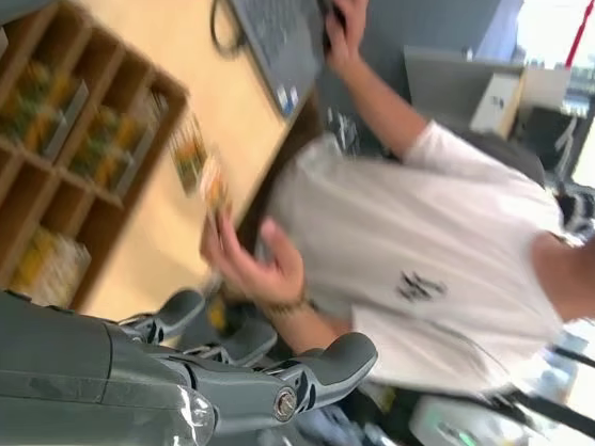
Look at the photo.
### What's the camera depth reading for the point at (510, 237)? (in cm) Round it.
62 centimetres

### What's the z-distance of the point at (525, 245) from the camera? (in cm) Round it.
61 centimetres

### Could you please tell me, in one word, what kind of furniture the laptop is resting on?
Table.

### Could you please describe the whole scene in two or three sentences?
A person in a white T-shirt is at a pale surface, holding a small item in one hand while the other hand is near a dark laptop. A wooden organiser with small yellow, green and orange packages sits nearby, and dark robotic fingers reach in from the edge of the view. The image is tilted and somewhat blurry, with a cluttered room in the background.

### What is the direct line distance between the seated person seen at (421, 266) and the point at (525, 245)? (in cm) Round it.
13 centimetres

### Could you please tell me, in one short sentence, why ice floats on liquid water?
Ice floats because it is less dense than liquid water.

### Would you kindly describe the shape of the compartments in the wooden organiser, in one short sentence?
The compartments are rectangular.

### Tell me the distance from the camera to the seated person seen at (421, 266). (in cm) Round it.
62 centimetres

